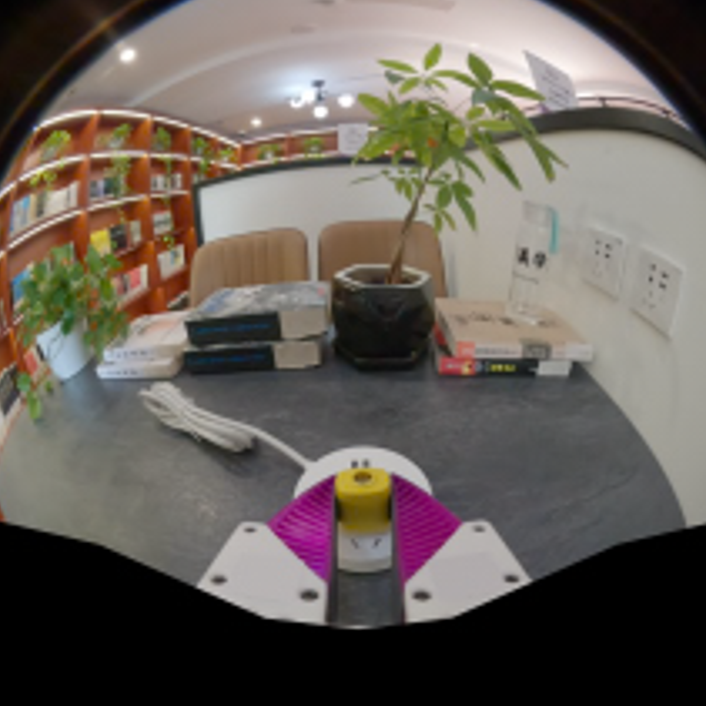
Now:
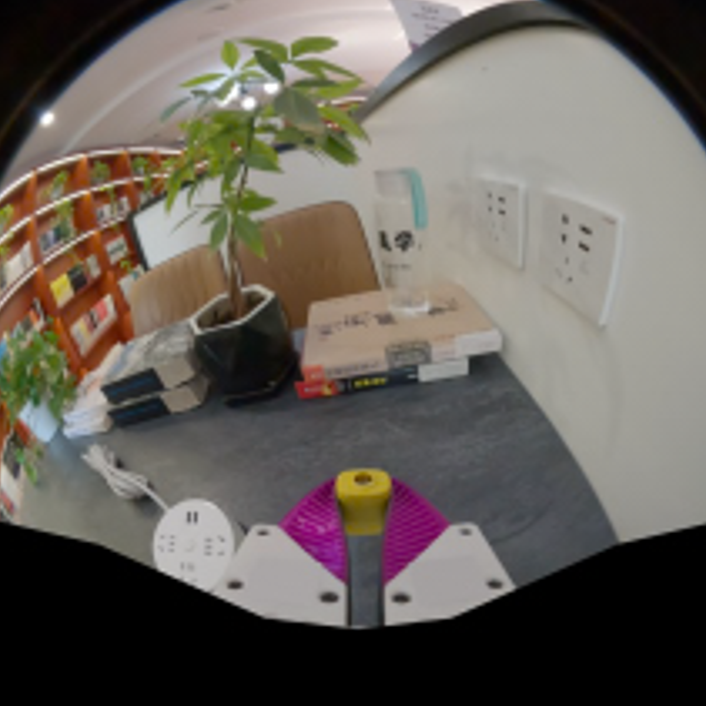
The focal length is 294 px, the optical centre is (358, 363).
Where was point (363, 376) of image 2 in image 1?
[499, 361]
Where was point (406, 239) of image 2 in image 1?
[541, 259]
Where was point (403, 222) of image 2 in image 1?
[540, 245]
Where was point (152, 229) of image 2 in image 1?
[214, 206]
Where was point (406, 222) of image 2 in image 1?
[542, 246]
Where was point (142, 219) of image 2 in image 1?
[207, 193]
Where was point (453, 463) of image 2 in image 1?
[576, 433]
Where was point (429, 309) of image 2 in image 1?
[537, 321]
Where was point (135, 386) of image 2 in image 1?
[240, 329]
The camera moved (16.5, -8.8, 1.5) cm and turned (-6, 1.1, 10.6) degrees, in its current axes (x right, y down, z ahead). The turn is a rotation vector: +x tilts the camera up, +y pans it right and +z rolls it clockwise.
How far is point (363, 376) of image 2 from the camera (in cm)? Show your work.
Match in image 1: (499, 361)
Lens distortion: too large to triangulate
Depth by eye ≈ 33.5 cm
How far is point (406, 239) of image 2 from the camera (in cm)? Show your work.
Match in image 1: (541, 259)
Lens distortion: too large to triangulate
Depth by eye ≈ 30.3 cm
